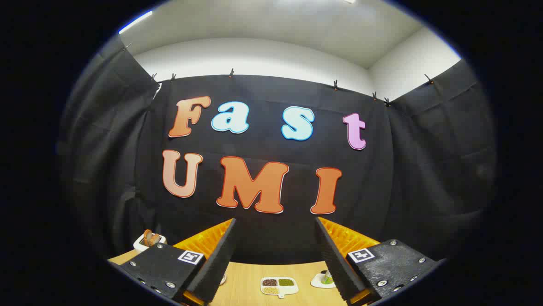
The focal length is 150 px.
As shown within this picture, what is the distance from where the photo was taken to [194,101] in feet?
2.66

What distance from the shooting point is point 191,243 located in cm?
8.2

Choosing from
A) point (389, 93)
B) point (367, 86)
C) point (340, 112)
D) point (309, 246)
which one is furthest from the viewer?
point (367, 86)

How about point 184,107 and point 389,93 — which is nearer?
point 184,107

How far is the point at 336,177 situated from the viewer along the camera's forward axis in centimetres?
71.3

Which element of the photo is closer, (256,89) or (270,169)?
(270,169)

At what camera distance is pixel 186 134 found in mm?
761

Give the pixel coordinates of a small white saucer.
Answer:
(322, 279)

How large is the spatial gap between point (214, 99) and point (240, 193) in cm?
63.2

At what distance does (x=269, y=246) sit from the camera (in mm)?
647

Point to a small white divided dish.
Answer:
(279, 285)

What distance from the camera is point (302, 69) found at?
4.010 ft

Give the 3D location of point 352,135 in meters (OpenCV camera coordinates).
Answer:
(0.458, -0.116, 0.769)

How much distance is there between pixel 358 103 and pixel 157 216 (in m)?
1.54

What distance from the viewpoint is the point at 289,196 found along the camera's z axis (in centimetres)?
69.8

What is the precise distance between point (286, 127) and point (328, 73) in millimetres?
1032

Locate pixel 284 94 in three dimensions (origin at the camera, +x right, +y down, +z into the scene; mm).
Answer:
(71, -385, 816)

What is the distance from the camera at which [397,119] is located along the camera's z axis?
74.5 cm

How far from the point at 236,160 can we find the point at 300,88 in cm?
60.4

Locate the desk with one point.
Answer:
[244,295]
